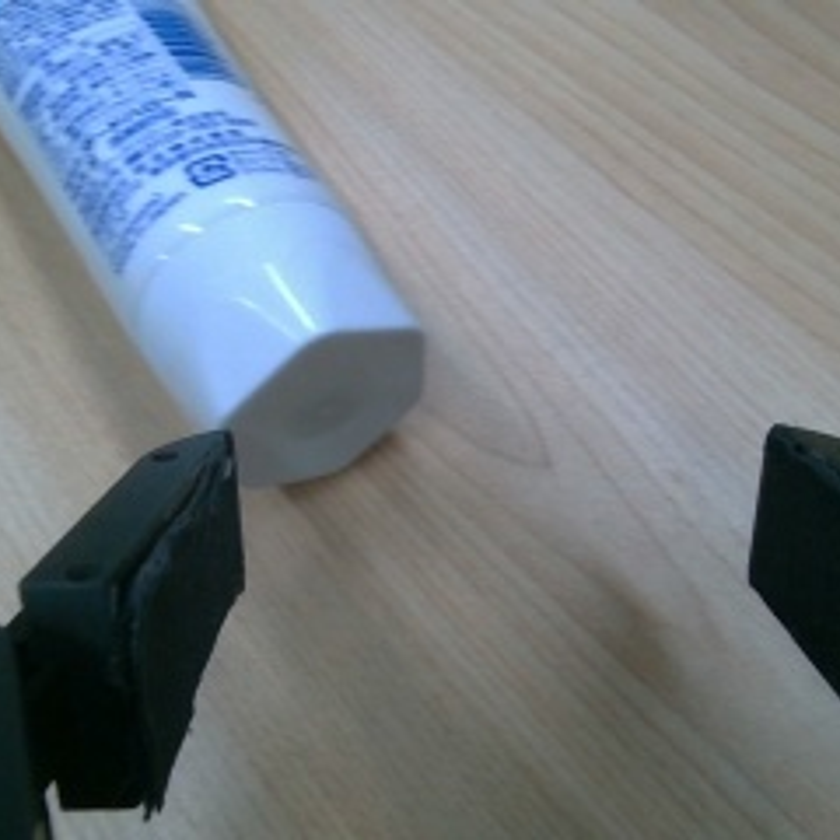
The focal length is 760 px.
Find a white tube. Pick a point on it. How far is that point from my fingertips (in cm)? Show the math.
Where the fingertips would meet: pixel (492, 464), depth ≈ 11.2 cm
White tube: pixel (278, 334), depth ≈ 9.9 cm
Forward = object depth - fingertip depth = 9.9 - 11.2 = -1.3 cm
Right of the fingertips ≈ -2.9 cm
Down from the fingertips ≈ -1.8 cm
Distance = √(forward² + right² + down²) = √((-1.3)² + (-2.9)² + (-1.8)²) = 3.7 cm
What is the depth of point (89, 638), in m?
0.06
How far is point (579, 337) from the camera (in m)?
0.14
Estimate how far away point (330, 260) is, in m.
0.11
